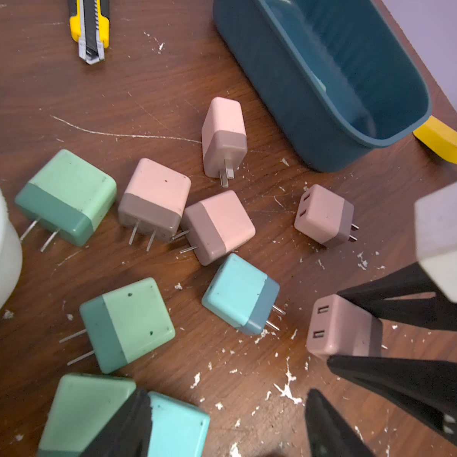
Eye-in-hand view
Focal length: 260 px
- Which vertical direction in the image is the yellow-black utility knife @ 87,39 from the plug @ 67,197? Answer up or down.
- Up
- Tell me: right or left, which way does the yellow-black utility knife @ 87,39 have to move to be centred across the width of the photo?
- Right
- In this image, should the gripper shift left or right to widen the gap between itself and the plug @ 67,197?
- Right
